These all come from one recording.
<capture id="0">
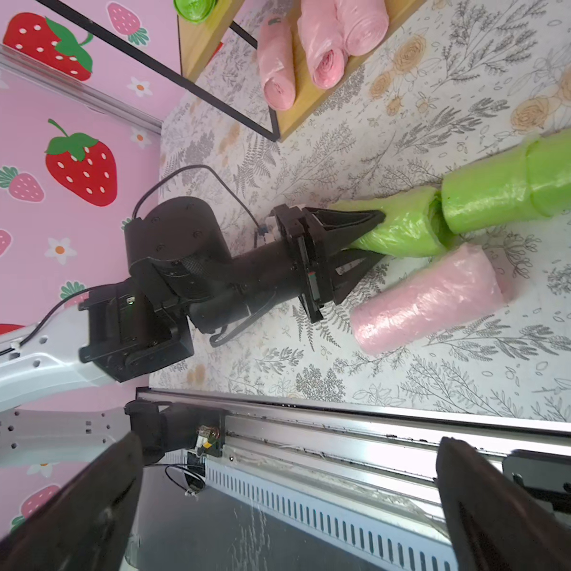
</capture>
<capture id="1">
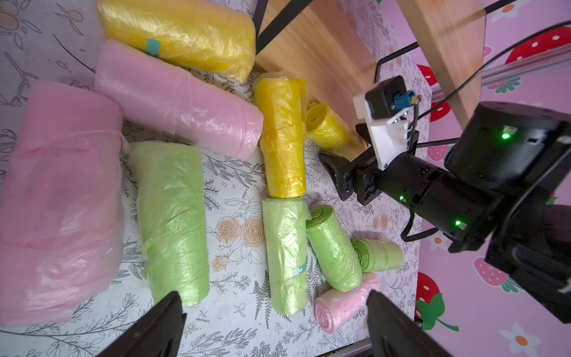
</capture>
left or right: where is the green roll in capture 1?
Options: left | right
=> left
